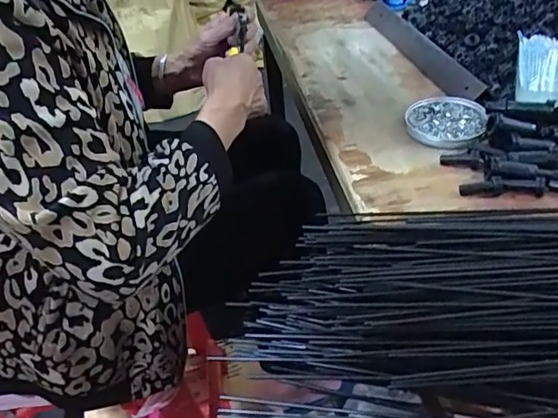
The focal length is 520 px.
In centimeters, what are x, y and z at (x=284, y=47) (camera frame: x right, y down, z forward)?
(0.9, -25.5, 82.8)

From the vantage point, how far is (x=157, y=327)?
2.089 ft

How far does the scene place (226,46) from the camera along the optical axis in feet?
2.35

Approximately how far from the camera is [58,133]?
0.44 meters

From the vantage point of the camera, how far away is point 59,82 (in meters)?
0.45

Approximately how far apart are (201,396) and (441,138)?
828 millimetres

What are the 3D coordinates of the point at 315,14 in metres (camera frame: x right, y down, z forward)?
(0.061, -0.324, 0.869)

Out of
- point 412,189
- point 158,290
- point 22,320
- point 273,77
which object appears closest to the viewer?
point 412,189

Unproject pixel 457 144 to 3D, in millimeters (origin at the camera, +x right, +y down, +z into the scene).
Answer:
(188, -68, 551)

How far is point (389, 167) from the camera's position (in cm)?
54.4

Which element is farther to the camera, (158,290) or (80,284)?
(158,290)

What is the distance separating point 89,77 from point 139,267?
0.612 ft

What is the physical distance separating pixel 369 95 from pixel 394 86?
3.5 centimetres

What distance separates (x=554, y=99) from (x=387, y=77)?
0.21 m

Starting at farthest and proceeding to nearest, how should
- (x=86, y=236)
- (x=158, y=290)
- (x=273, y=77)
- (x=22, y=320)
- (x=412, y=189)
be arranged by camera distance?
(x=273, y=77) → (x=158, y=290) → (x=22, y=320) → (x=412, y=189) → (x=86, y=236)

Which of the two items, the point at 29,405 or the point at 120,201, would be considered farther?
the point at 29,405

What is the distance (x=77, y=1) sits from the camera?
0.52m

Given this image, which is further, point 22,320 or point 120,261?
point 22,320

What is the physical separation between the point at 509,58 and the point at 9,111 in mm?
562

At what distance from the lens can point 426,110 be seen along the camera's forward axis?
1.982 feet

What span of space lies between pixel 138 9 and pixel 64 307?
4.865 feet

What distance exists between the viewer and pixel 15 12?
40.9 centimetres

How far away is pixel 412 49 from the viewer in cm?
72.4
